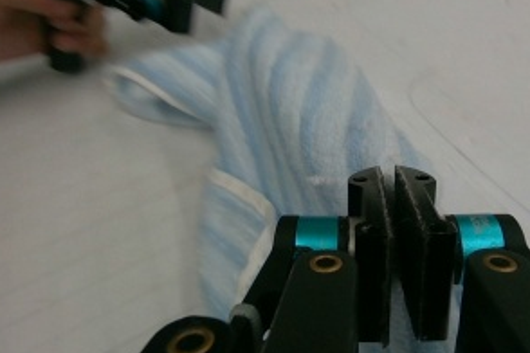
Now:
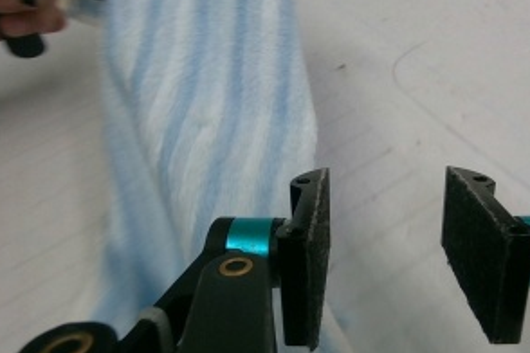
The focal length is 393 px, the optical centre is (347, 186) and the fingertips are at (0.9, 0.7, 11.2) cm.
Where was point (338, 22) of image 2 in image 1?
[359, 40]
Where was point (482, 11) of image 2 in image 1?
[492, 43]
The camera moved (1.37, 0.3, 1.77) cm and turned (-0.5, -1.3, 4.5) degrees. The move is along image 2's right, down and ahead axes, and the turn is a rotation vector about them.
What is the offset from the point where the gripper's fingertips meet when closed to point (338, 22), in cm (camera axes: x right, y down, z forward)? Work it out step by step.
Match in image 1: (359, 40)
Lens distortion: small
Corrected for the turn = (359, 40) rotated by (0.5, 1.3, -4.5) degrees = (356, 35)
Parallax in x = 356 - 338 = 18 px
Pixels from centre = 356 - 347 = 9 px
Depth = (focal length × move right - pixels from centre × move ahead) / parallax = (393 × 1.37 - 9 × 1.77) / 18 = (538.41 - 15.93) / 18 = 522.48 / 18 = 29.0 cm
Right of the camera = (x - centre x) × depth / focal length = (338 - 347) × 29.0 / 393 = -0.7 cm
Down from the camera = (y - centre y) × depth / focal length = (22 - 186) × 29.0 / 393 = -12.1 cm
Offset = (right, down, depth) - fingertips = (-0.7, -12.1, 29.0) - (0.9, 0.7, 11.2) = (-1.6, -12.8, 17.8) cm
Is that point where the fingertips would close? no
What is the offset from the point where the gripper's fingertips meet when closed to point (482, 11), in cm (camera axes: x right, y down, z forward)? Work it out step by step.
Match in image 1: (492, 43)
Lens distortion: small
Corrected for the turn = (492, 43) rotated by (0.5, 1.3, -4.5) degrees = (491, 26)
Parallax in y = 26 - 11 = 15 px
Pixels from centre = 26 - 186 = -160 px
Depth = (focal length × move down - pixels from centre × move ahead) / parallax = (393 × 0.3 - (-160) × 1.77) / 15 = (117.9 - (-283.2)) / 15 = 401.1 / 15 = 26.7 cm
Right of the camera = (x - centre x) × depth / focal length = (482 - 347) × 26.7 / 393 = 9.2 cm
Down from the camera = (y - centre y) × depth / focal length = (11 - 186) × 26.7 / 393 = -11.9 cm
Offset = (right, down, depth) - fingertips = (9.2, -11.9, 26.7) - (0.9, 0.7, 11.2) = (8.3, -12.6, 15.5) cm
Is that point where the fingertips would close? no
